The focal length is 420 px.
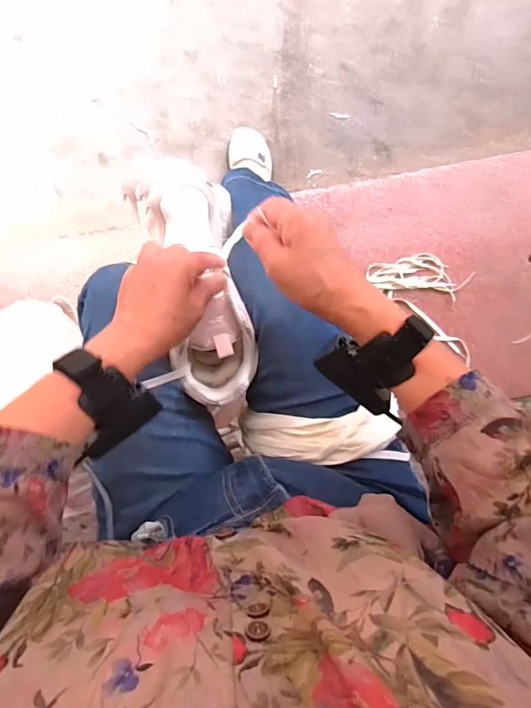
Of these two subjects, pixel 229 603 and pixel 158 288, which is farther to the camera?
pixel 158 288

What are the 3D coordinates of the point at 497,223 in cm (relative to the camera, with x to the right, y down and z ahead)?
(48.6, -27.4, 88.9)

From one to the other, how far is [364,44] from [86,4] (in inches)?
23.82

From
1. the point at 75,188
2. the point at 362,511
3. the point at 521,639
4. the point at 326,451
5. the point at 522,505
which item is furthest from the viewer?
the point at 75,188

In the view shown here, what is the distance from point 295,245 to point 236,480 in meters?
0.201

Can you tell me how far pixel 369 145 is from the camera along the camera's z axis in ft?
2.935

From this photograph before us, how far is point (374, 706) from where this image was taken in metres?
0.154

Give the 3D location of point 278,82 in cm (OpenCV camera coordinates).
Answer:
(2.7, -56.8, 88.8)

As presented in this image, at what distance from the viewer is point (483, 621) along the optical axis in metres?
0.198

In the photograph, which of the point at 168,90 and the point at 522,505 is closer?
the point at 522,505

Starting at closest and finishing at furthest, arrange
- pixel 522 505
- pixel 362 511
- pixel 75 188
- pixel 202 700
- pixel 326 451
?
pixel 202 700
pixel 522 505
pixel 362 511
pixel 326 451
pixel 75 188

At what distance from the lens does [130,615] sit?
0.712 feet

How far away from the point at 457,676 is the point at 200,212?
421 millimetres

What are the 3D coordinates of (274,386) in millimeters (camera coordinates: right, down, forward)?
(10, 35, 458)

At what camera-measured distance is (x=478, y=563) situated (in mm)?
256

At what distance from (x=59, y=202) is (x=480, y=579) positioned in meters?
0.944

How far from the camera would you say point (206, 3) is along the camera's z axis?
0.896 metres

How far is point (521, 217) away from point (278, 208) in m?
0.794

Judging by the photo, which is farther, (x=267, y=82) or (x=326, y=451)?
(x=267, y=82)

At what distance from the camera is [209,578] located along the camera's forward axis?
0.863ft

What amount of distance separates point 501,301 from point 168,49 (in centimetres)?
88.1

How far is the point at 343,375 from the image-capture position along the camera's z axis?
343mm

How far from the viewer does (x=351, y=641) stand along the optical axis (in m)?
0.182
